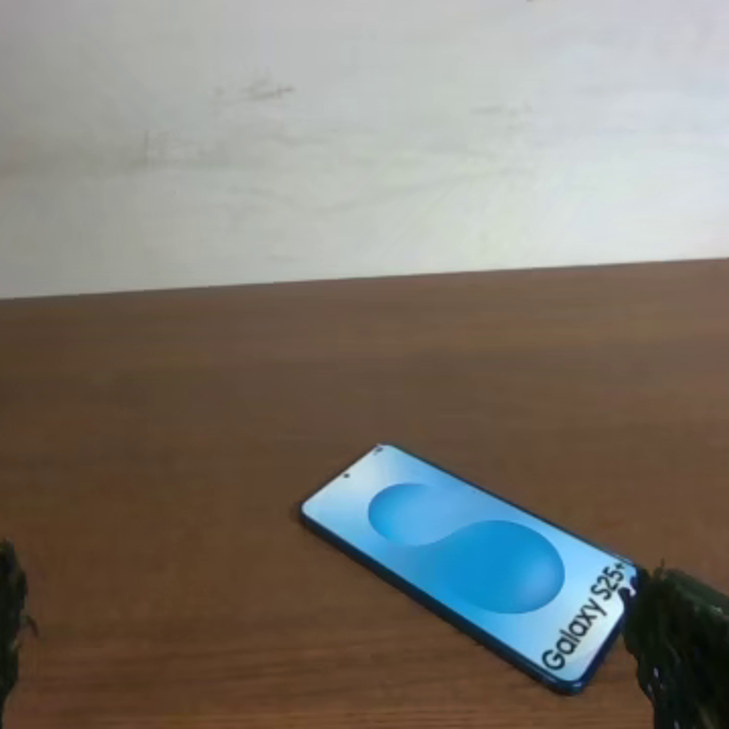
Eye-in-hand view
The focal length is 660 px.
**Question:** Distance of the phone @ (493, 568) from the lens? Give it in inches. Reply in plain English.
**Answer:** The distance from the camera to the phone @ (493, 568) is 12.0 in.

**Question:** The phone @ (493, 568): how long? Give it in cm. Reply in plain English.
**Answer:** Judging from the image, the phone @ (493, 568) is about 15.8 cm long.

